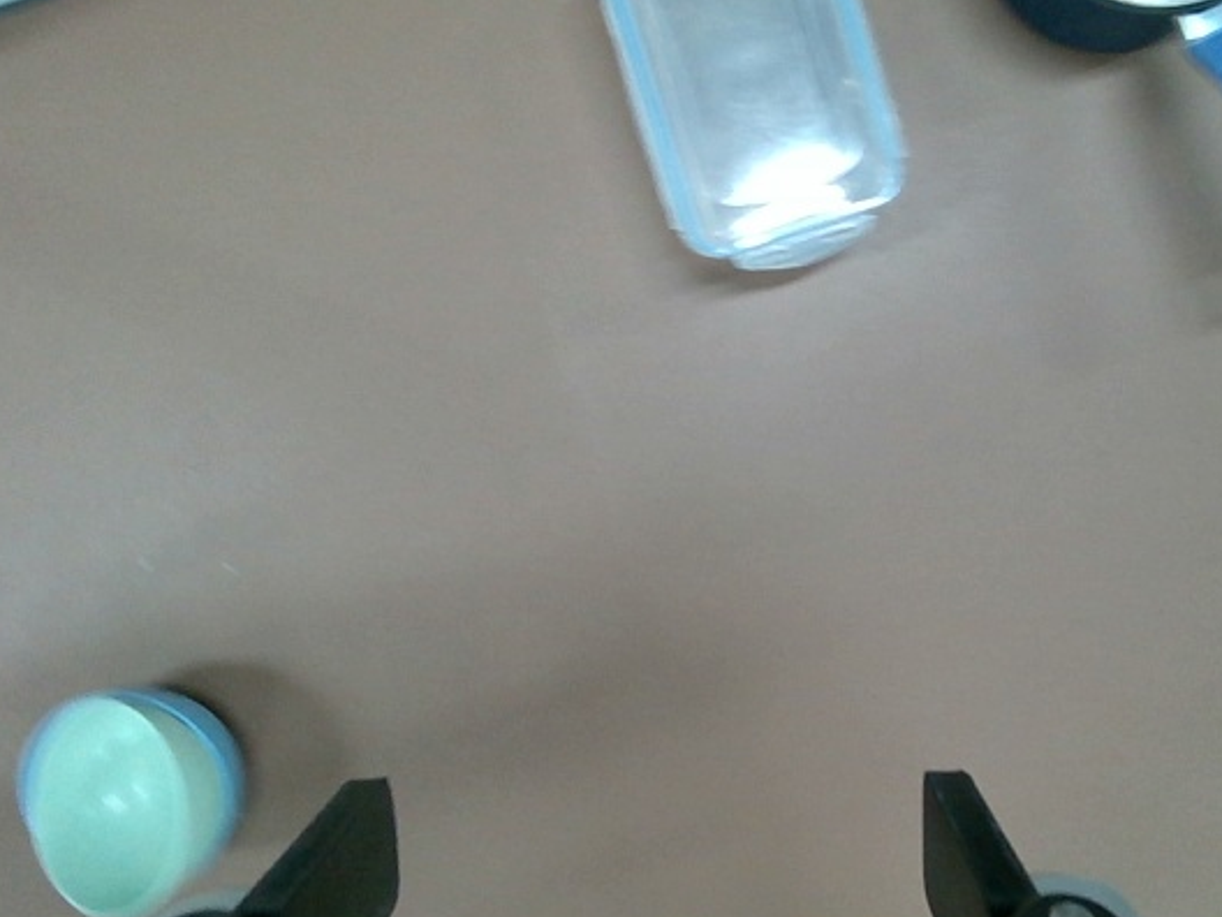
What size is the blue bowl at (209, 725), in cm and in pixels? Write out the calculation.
Actual size ≈ 14.3 cm
Edge pixels: (44, 874), (210, 708)
Size in pixels = √((210 - 44)² + (874 - 708)²) = 235 px
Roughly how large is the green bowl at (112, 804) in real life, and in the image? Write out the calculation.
Actual size ≈ 14.1 cm
Edge pixels: (41, 866), (214, 716)
Size in pixels = √((214 - 41)² + (866 - 716)²) = 229 px
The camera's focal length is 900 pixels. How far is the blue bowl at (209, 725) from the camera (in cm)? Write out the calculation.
Depth = focal length × actual size / size in pixels = 900 × 14.3 / 235 = 54.8 cm
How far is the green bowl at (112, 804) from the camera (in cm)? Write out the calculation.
Depth = focal length × actual size / size in pixels = 900 × 14.1 / 229 = 55.4 cm
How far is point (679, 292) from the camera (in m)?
0.589
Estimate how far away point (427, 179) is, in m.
0.585
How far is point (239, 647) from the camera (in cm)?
61.7
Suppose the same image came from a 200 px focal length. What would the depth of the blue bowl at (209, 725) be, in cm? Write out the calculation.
Depth = focal length × actual size / size in pixels = 200 × 14.3 / 235 = 12.2 cm
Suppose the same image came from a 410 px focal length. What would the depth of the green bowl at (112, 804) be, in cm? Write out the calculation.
Depth = focal length × actual size / size in pixels = 410 × 14.1 / 229 = 25.2 cm
